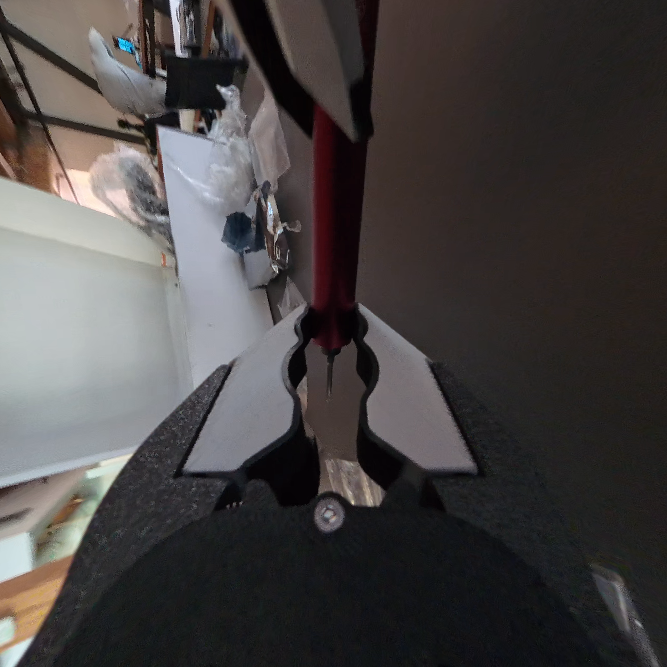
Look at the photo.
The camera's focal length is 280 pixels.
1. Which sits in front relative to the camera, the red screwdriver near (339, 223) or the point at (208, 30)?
That would be the red screwdriver near (339, 223).
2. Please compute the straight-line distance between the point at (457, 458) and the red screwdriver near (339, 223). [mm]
Roughly 86 millimetres.
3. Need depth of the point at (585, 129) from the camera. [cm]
Estimated at 8.0 centimetres.
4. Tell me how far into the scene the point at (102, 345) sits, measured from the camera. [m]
It's 0.420 metres away.
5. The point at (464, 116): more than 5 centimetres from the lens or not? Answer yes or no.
Yes.
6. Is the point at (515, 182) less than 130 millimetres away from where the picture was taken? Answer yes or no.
Yes.
